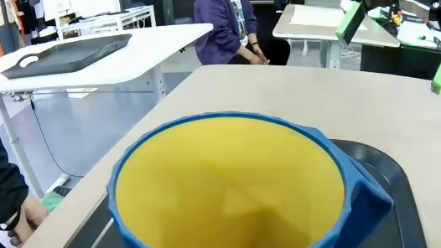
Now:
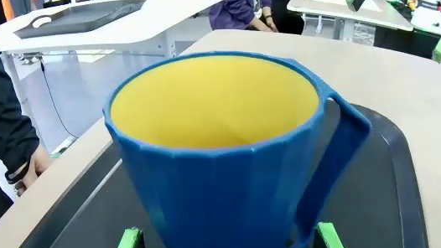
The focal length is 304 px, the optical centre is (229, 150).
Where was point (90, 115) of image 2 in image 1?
[82, 151]
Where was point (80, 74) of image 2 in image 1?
[71, 111]
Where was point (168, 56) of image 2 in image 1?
[157, 93]
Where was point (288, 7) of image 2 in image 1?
[274, 34]
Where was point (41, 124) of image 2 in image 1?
[33, 163]
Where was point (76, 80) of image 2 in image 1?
[67, 116]
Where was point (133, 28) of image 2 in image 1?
[120, 67]
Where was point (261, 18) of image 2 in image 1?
[247, 46]
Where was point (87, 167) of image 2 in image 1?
[80, 225]
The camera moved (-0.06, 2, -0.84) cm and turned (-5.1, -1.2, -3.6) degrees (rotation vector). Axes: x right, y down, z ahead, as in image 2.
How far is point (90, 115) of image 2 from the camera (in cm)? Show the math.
In image 1: (82, 151)
Lens distortion: too large to triangulate
Depth ≈ 203.3 cm
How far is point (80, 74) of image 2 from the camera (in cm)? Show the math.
In image 1: (71, 111)
Lens distortion: too large to triangulate
Depth ≈ 266.6 cm
